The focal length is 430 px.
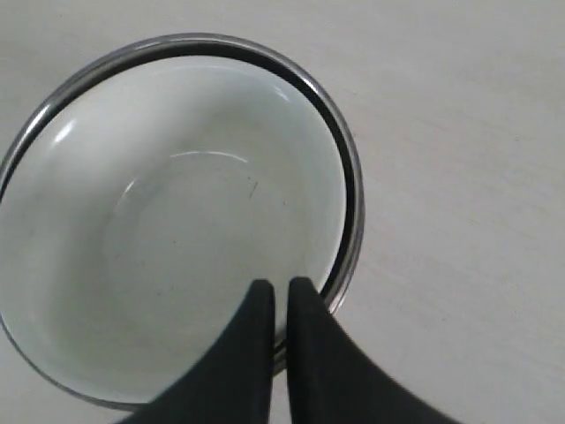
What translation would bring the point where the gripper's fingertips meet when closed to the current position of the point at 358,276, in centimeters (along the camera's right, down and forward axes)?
(3.8, 0.8, 9.1)

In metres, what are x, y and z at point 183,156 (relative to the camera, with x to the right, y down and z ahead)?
(-0.046, -0.018, 0.206)

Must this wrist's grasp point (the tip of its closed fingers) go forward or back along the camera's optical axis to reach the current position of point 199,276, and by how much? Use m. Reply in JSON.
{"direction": "forward", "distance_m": 0.082}

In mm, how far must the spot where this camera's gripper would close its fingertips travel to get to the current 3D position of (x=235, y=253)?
87

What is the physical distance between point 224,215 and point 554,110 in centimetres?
17.9

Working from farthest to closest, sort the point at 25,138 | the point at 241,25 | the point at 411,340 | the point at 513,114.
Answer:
the point at 241,25, the point at 513,114, the point at 411,340, the point at 25,138

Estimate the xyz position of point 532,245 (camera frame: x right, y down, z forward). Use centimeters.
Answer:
(11.8, 2.4, 20.7)

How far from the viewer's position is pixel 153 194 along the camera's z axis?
0.208 m

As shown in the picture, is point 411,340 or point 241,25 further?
point 241,25

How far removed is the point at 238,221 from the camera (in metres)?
0.207

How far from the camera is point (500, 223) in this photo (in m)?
0.212

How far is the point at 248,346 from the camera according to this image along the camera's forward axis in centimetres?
8.2

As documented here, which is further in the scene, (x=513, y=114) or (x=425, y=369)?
(x=513, y=114)

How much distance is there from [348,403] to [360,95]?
203 mm

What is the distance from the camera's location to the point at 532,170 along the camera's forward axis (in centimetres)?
21.9

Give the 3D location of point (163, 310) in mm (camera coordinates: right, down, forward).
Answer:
(-52, 52, 195)

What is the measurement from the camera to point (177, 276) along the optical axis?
202 mm

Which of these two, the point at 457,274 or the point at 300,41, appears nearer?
the point at 457,274

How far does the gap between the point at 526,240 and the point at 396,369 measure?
86 millimetres

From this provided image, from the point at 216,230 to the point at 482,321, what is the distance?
12.8 centimetres

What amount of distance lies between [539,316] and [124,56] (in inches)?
8.21

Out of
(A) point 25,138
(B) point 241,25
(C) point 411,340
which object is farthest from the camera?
(B) point 241,25

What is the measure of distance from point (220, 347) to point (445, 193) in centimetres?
17.0

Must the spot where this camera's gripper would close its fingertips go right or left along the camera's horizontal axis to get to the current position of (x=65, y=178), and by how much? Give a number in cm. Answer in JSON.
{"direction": "left", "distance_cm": 8.7}

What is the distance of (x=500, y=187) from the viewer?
0.218m

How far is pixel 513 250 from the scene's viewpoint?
0.679ft

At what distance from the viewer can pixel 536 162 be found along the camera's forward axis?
220 millimetres
